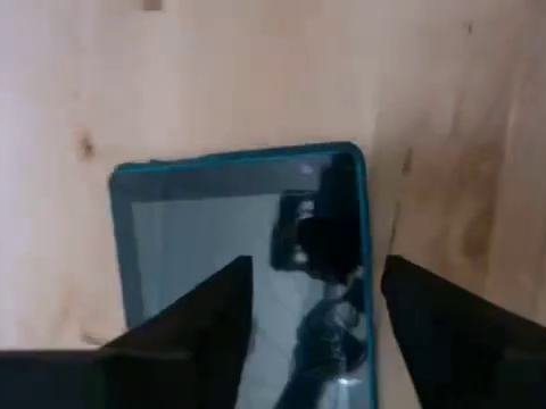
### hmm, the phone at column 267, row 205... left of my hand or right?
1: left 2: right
1

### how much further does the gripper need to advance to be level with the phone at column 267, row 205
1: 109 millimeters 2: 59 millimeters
2

